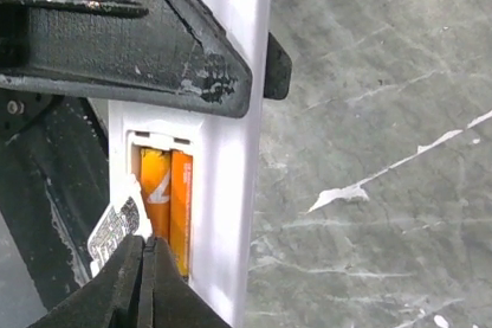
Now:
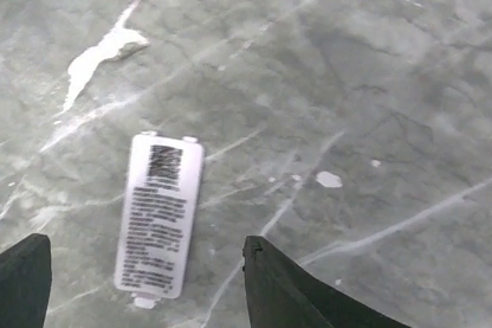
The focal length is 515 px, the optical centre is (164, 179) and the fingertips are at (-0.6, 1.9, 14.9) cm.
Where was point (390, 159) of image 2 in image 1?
out of view
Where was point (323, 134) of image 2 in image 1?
[449, 295]
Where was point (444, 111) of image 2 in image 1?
out of view
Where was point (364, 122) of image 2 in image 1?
[477, 300]
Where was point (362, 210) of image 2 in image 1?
out of view
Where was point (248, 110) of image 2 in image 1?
[410, 261]
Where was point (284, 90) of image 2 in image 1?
[435, 260]
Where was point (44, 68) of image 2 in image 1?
[306, 186]
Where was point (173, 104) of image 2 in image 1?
[367, 238]
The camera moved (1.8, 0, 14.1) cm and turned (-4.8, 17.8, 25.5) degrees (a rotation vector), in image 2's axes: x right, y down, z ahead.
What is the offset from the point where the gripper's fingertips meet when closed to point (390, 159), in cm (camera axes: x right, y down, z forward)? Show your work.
In image 1: out of view, so can't triangulate
Depth by eye ≈ 16.5 cm
Right of the camera = (x − centre x) × depth ÷ focal length = (390 − 164) × 16.5 ÷ 515 = 7.2 cm
Down from the camera = (y − centre y) × depth ÷ focal length = (159 − 179) × 16.5 ÷ 515 = -0.6 cm
Offset = (right, down, depth) − fingertips = (7.2, -0.6, 16.5) − (-0.6, 1.9, 14.9) = (7.8, -2.5, 1.6) cm
Between the fingers? no
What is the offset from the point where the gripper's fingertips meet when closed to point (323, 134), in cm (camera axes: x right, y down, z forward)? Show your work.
In image 1: (449, 295)
Lens distortion: small
Without the rotation = (449, 295) rotated by (4.8, -17.8, -25.5) degrees = (279, 156)
Disparity in x = 279 − 323 = -44 px
Pixels from centre = 279 − 164 = 115 px
Depth = (focal length × move right − pixels from centre × move ahead) ÷ disparity = (515 × 1.8 − 115 × 14.1) ÷ (-44) = (927 − 1621.5) ÷ (-44) = -694.5 ÷ (-44) = 15.8 cm
Right of the camera = (x − centre x) × depth ÷ focal length = (323 − 164) × 15.8 ÷ 515 = 4.9 cm
Down from the camera = (y − centre y) × depth ÷ focal length = (134 − 179) × 15.8 ÷ 515 = -1.4 cm
Offset = (right, down, depth) − fingertips = (4.9, -1.4, 15.8) − (-0.6, 1.9, 14.9) = (5.5, -3.3, 0.9) cm
Between the fingers? no
